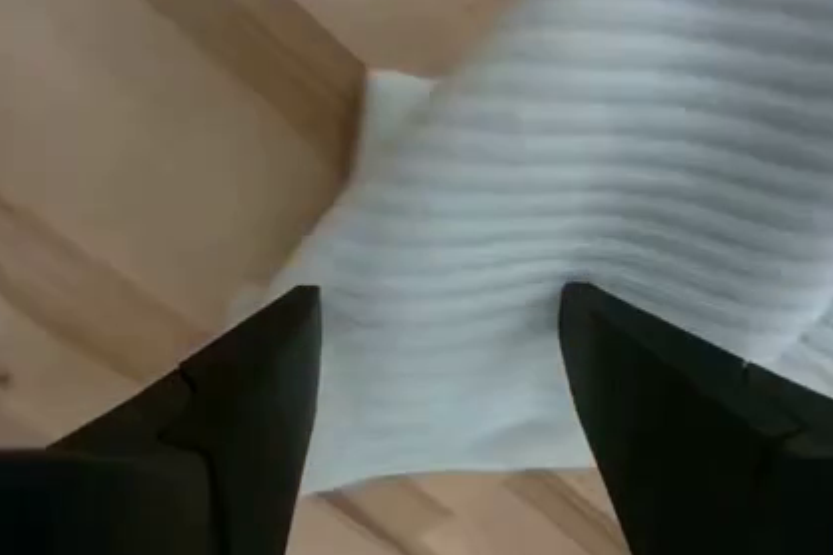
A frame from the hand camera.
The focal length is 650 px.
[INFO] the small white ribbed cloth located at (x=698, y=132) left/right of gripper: Right.
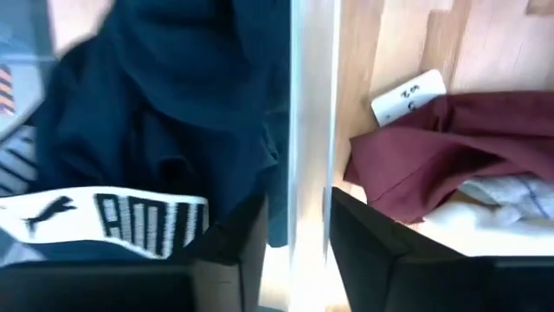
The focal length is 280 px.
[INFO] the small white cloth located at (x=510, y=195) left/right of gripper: Right.
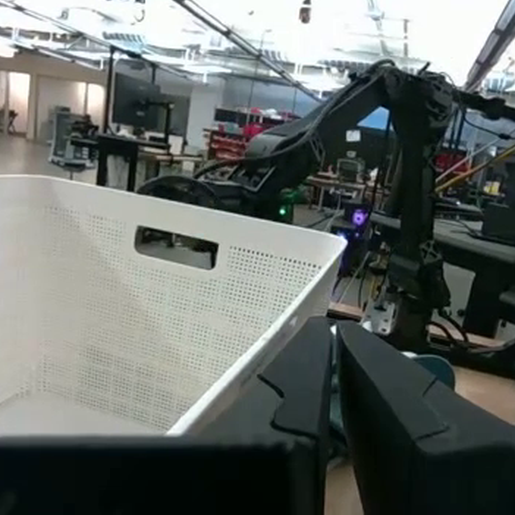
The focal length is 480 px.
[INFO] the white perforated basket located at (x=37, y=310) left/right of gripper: Left.
